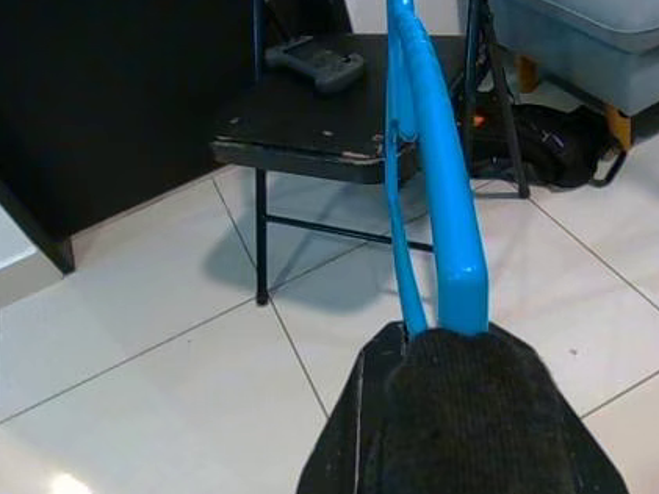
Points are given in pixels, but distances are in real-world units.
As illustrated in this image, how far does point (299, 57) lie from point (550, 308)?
0.589 metres

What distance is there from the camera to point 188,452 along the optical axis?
1.049 meters

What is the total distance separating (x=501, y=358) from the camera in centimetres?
6.9

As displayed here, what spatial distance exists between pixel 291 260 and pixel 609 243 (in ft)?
2.031

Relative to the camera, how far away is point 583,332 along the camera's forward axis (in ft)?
3.280

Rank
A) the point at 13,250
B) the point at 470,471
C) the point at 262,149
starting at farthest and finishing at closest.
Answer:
the point at 13,250, the point at 262,149, the point at 470,471

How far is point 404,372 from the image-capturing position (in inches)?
2.75

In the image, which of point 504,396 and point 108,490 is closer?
point 504,396

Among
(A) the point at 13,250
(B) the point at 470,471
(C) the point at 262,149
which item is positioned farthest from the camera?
(A) the point at 13,250

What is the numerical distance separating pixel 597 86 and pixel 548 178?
19.8 centimetres

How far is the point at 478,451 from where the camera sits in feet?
0.201

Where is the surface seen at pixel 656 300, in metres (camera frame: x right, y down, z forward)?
(0.540, 0.089, 0.999)

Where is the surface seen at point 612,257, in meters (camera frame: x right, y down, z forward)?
(0.506, 0.017, 1.089)

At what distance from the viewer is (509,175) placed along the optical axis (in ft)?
4.264

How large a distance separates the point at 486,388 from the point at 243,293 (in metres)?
1.233

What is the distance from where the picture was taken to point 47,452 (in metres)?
1.134

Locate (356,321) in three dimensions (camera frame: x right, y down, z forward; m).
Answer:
(0.050, 0.134, 1.149)

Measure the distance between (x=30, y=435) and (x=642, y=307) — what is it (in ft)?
3.559

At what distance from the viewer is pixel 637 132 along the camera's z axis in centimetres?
131.4

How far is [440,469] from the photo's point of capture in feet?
0.200

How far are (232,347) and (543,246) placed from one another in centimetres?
60.8

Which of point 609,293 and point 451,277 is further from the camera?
point 609,293
